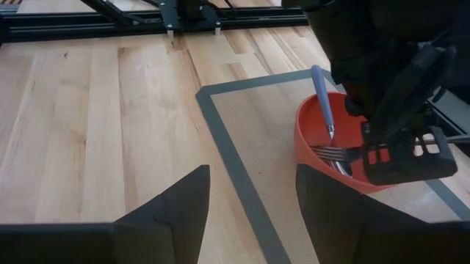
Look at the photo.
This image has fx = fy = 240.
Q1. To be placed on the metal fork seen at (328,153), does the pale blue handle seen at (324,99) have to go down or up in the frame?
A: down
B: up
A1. A: down

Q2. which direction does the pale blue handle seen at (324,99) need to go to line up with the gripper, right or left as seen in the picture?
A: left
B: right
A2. A: left

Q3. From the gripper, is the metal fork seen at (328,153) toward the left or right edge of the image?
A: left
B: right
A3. B: right

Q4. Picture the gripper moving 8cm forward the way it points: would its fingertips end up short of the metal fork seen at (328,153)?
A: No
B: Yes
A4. B: Yes

